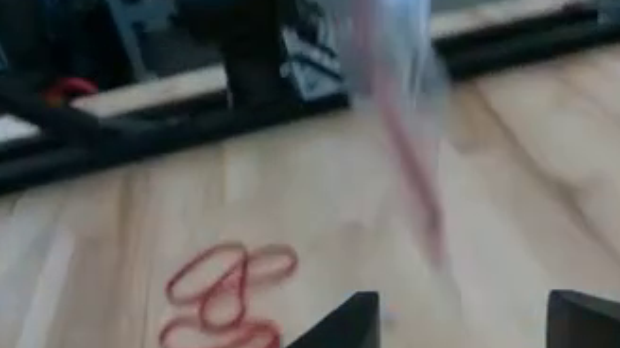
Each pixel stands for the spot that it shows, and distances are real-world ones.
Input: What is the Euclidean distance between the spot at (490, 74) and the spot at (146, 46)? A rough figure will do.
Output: about 231 cm
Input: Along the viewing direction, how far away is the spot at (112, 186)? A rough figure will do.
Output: about 54 cm
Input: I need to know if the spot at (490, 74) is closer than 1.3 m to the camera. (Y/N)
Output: Y
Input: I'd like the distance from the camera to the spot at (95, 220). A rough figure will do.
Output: about 50 cm
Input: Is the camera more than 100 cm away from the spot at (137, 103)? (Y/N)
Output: N
